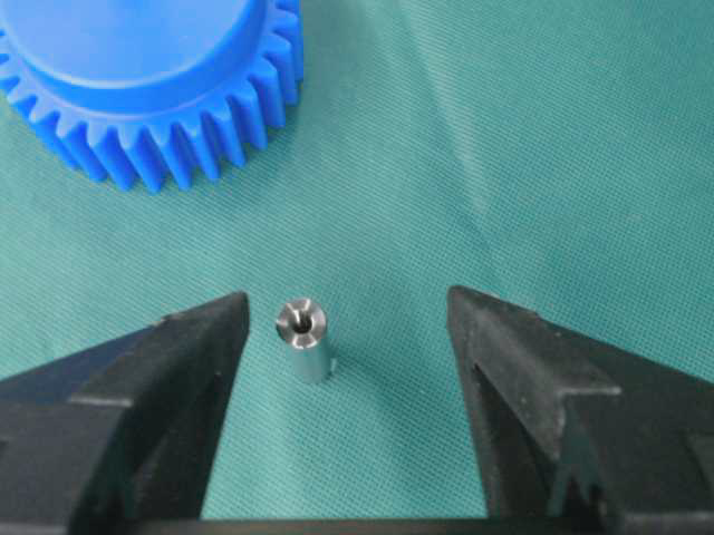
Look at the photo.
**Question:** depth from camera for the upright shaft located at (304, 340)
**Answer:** 16.2 cm

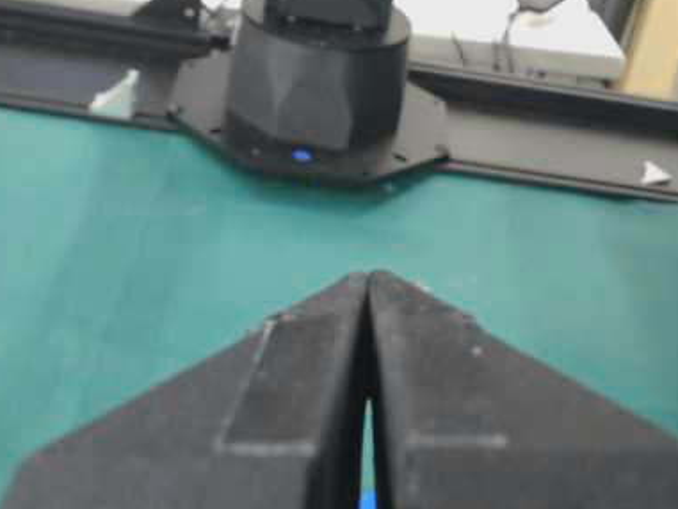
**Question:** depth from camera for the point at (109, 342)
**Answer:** 58.3 cm

